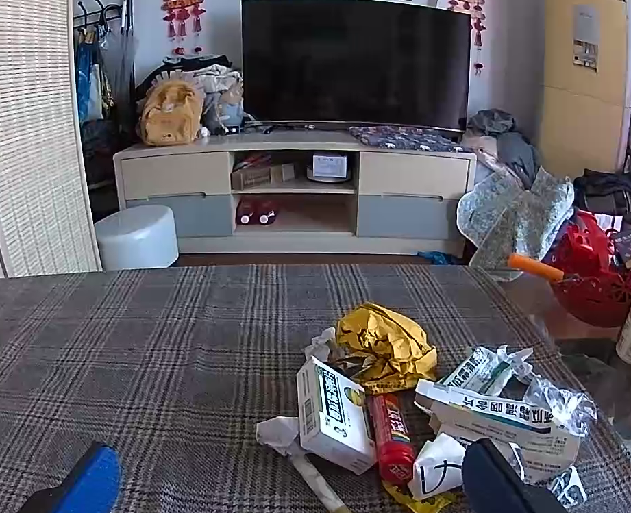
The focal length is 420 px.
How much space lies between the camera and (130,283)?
2.128ft

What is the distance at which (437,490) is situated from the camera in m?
0.274

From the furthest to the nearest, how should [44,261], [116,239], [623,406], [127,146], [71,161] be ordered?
[127,146] → [116,239] → [71,161] → [44,261] → [623,406]

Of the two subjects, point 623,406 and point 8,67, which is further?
point 8,67

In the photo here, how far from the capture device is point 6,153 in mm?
793

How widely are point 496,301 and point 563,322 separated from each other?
144mm

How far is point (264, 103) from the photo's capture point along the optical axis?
1.900 meters

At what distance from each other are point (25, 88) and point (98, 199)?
3.496ft

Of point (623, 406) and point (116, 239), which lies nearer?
point (623, 406)

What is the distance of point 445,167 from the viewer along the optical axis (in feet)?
5.383

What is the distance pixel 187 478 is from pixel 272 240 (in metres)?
1.472

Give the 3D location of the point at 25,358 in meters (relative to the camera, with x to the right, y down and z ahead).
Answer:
(-0.382, 0.120, 0.449)

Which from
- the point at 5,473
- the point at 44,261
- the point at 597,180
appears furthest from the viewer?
the point at 597,180

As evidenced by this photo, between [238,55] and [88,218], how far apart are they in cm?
118.8

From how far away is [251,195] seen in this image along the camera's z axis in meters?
1.893

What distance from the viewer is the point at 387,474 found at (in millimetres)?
300

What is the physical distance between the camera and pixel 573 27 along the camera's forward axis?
4.902 ft

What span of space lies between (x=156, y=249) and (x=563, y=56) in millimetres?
1977

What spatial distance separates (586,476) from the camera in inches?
11.81

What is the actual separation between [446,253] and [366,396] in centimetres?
148.0

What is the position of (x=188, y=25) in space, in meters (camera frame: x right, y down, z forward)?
(-0.615, -1.202, 1.853)

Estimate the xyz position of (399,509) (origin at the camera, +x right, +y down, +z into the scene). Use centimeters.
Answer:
(7.0, 19.8, 28.7)

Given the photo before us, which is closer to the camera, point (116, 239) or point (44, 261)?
point (44, 261)
